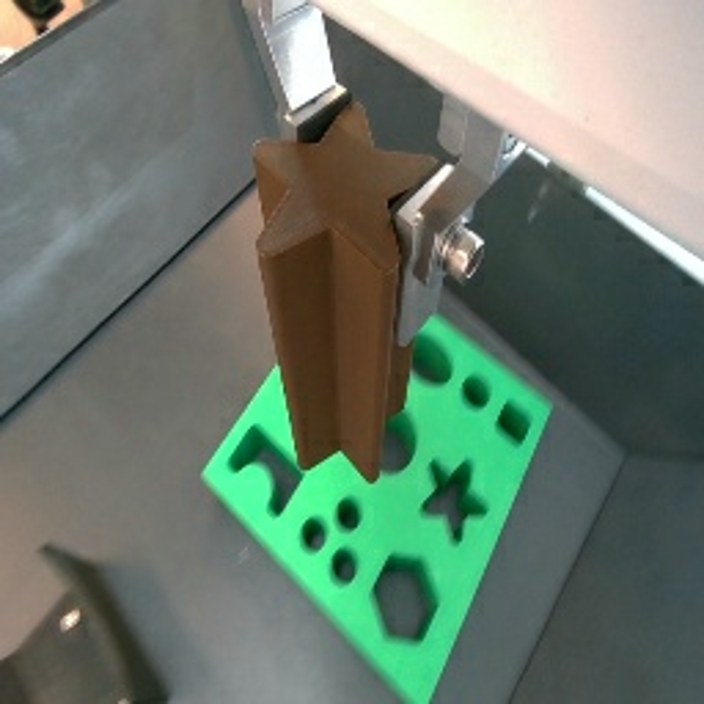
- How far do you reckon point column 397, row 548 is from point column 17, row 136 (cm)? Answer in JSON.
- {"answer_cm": 49.2}
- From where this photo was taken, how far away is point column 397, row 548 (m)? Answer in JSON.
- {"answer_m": 0.355}
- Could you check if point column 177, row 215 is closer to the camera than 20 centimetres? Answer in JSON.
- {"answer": false}
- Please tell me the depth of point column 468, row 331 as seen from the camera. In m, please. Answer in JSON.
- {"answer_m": 0.493}
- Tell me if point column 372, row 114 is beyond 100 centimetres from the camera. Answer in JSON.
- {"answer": false}
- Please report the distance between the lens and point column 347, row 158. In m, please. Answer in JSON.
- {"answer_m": 0.125}
